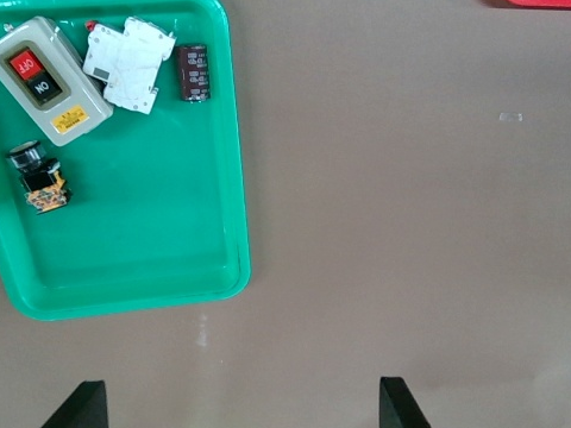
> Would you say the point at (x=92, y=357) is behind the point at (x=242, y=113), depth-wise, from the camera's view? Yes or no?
Yes.
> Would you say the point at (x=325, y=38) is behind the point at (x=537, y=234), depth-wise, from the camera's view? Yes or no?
No.
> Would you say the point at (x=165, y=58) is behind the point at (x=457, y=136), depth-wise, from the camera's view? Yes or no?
No.
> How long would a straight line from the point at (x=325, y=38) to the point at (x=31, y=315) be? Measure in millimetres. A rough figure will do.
432 millimetres.
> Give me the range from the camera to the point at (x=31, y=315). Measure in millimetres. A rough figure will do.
500 millimetres.
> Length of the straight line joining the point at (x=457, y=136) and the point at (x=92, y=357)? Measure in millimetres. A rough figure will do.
518 millimetres.
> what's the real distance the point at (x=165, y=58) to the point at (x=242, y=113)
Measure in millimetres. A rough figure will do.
97 millimetres.
